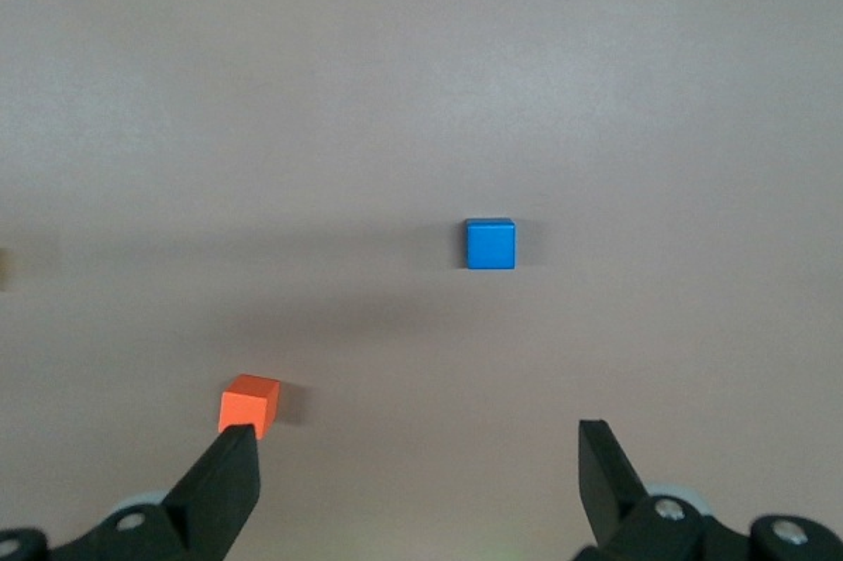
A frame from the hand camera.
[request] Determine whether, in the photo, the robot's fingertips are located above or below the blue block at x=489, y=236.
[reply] Below.
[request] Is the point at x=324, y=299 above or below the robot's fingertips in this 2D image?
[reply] Above.
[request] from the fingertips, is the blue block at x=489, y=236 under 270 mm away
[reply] No.
